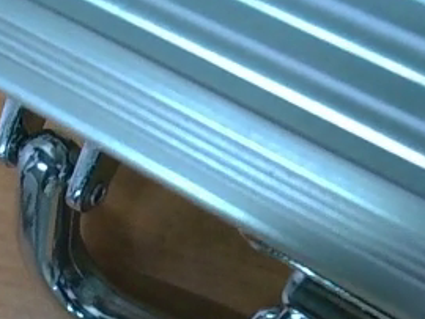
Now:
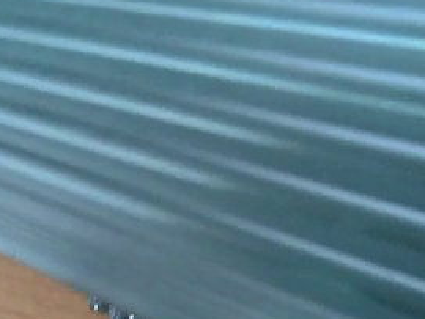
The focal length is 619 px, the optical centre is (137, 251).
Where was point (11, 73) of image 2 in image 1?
out of view
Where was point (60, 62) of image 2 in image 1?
out of view
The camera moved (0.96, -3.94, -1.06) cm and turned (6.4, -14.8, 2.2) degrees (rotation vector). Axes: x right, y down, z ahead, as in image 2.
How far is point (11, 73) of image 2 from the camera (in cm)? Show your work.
Same point in image 1: out of view, so can't triangulate
Depth by eye ≈ 7.4 cm
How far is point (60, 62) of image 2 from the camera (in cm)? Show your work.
Same point in image 1: out of view, so can't triangulate
Depth by eye ≈ 7.0 cm
